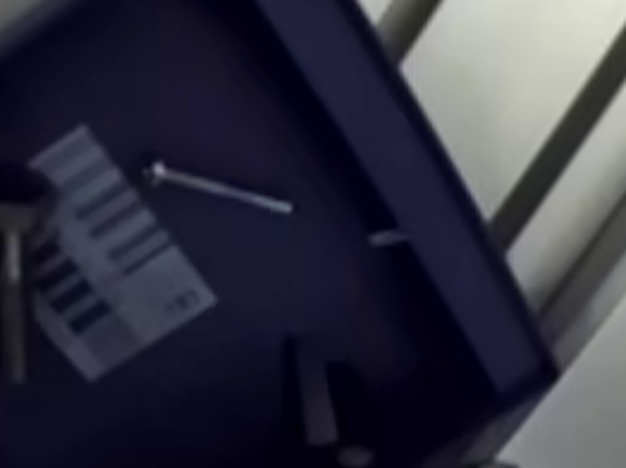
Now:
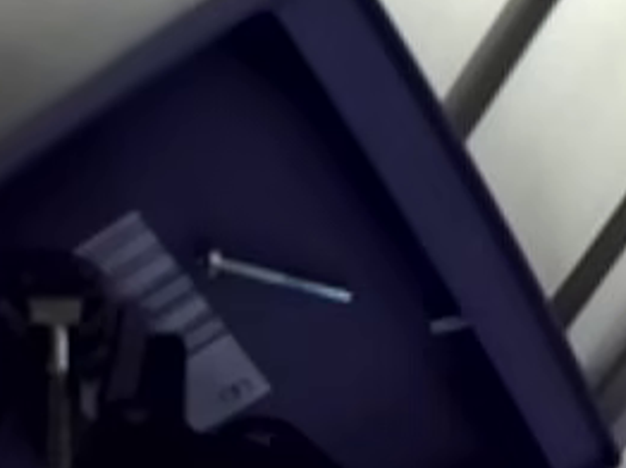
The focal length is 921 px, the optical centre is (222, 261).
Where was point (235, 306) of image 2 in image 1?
[180, 218]
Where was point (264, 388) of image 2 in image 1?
[210, 299]
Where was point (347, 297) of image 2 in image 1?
[287, 208]
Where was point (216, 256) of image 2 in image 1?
[159, 167]
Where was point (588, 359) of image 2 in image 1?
[529, 278]
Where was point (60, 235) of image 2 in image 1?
[13, 148]
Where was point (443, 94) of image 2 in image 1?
[376, 17]
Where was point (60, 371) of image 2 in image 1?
[13, 279]
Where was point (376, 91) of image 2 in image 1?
[305, 3]
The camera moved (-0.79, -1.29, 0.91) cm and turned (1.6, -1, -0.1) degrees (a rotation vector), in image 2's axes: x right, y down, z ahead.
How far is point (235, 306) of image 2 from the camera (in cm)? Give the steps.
Match in image 1: (180, 218)
Lens distortion: small
Without the rotation = (180, 218) rotated by (-1.6, 1, 0.1) degrees = (196, 244)
Shift in y = 244 - 306 = -62 px
Pixels from centre = 244 - 261 = -17 px
Depth = (focal length · move down - pixels from centre · move ahead) / shift = (921 · (-1.29) - (-17) · 0.91) / (-62) = (-1188.09 - (-15.47)) / (-62) = -1172.62 / (-62) = 18.9 cm
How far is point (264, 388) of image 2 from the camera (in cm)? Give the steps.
Match in image 1: (210, 299)
Lens distortion: small
Without the rotation = (210, 299) rotated by (-1.6, 1, 0.1) degrees = (226, 325)
Shift in y = 325 - 388 = -63 px
Pixels from centre = 325 - 261 = 64 px
Depth = (focal length · move down - pixels from centre · move ahead) / shift = (921 · (-1.29) - 64 · 0.91) / (-63) = (-1188.09 - 58.24) / (-63) = -1246.33 / (-63) = 19.8 cm
